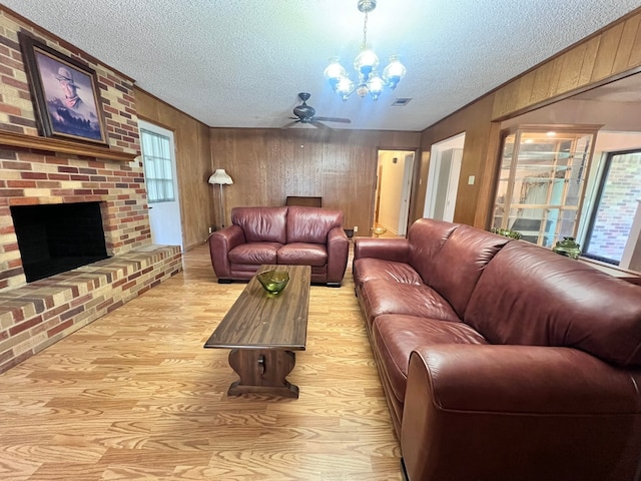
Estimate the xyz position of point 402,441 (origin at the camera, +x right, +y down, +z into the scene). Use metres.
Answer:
(0.32, 0.78, 0.97)

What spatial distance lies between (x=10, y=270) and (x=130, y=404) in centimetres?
144

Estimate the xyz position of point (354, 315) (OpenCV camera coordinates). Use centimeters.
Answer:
(30, 67, 225)

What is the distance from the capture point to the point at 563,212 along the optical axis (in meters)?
3.04

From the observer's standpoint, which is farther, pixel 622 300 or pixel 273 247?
pixel 273 247

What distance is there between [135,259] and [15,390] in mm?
1403

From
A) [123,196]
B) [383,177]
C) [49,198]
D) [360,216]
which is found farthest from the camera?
[383,177]

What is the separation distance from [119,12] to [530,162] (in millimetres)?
4097

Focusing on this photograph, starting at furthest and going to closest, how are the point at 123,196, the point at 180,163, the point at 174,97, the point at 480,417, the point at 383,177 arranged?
the point at 383,177, the point at 180,163, the point at 174,97, the point at 123,196, the point at 480,417

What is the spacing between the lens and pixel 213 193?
5.34 metres

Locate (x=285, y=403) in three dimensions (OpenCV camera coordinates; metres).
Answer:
(-0.19, 0.87, 1.35)

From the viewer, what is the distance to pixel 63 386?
1.42 metres

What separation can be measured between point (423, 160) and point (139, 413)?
5382 mm

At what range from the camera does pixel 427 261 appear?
83.3 inches

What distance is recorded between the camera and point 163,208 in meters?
3.71

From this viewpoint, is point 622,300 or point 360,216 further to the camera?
point 360,216

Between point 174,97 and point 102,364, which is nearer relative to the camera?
point 102,364

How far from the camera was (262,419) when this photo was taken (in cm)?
125

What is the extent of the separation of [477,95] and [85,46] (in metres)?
3.99

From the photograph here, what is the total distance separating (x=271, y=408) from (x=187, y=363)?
68 cm

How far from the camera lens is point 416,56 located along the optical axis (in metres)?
2.16

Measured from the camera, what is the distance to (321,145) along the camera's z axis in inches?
203

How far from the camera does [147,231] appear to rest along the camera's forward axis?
3154 millimetres
